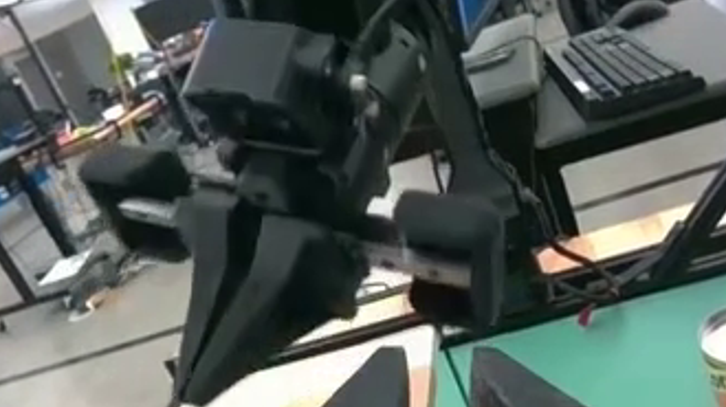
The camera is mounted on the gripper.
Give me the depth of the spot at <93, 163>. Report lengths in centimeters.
32 cm.

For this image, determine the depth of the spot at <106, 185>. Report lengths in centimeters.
32 cm.

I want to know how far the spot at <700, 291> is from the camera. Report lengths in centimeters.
65 cm.

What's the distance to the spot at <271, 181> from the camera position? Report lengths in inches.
12 in.

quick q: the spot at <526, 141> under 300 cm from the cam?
Yep.

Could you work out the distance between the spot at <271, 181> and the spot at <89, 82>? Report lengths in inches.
207 in.

